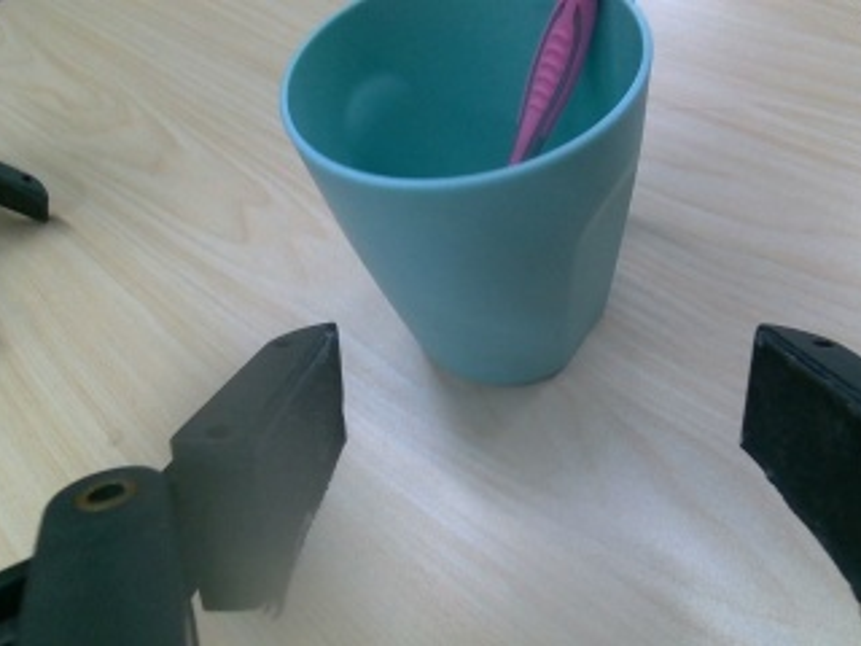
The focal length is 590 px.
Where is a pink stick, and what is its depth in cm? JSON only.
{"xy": [550, 74], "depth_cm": 15.8}
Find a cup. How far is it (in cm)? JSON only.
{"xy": [474, 203], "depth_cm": 11.5}
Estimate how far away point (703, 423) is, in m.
0.181
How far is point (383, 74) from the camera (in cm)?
16.9
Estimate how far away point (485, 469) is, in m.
0.182
